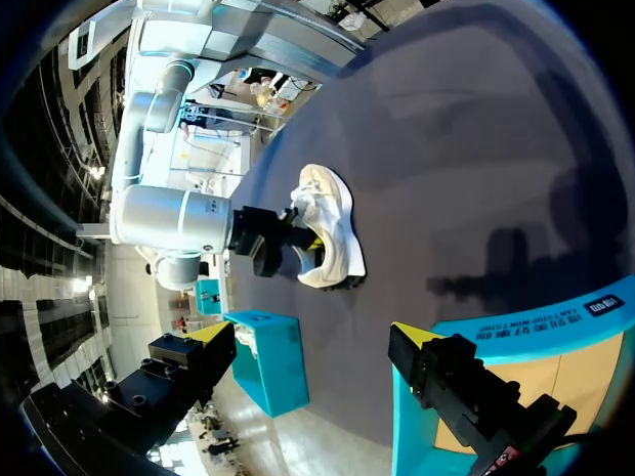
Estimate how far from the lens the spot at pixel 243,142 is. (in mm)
3115 millimeters.
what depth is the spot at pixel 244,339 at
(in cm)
64.7 centimeters.
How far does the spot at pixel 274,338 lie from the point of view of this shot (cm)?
53.4 centimeters.
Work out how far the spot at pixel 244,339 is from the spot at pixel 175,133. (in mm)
2104 millimeters.
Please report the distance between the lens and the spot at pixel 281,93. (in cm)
205.1 centimeters.
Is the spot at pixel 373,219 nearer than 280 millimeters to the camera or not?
No.
